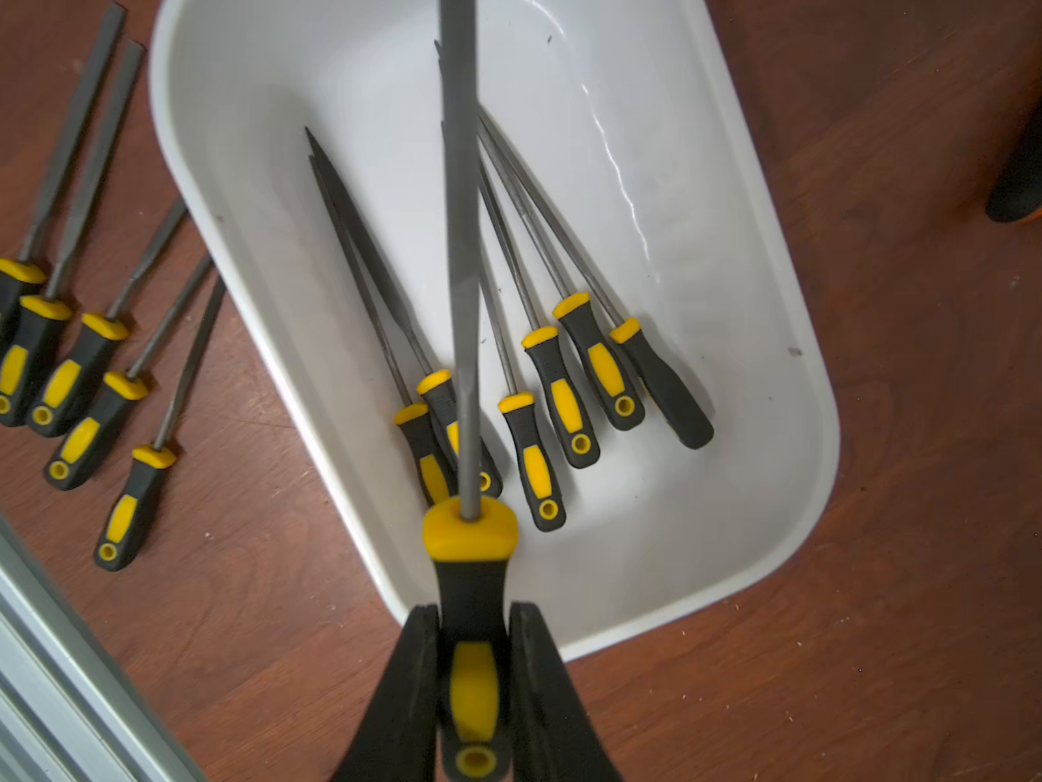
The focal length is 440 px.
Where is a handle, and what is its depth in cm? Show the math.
Pixel: (65, 395)
Edges: (41, 435), (109, 320)
Span in the image = √((109 - 41)² + (435 - 320)²) = 134 px
True span ≈ 6.2 cm
Distance from the camera = focal length · true span / span in the image = 440 · 6.2 / 134 = 20.4 cm
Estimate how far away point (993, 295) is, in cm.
20.0
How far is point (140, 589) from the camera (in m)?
0.234
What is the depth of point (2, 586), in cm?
23.5
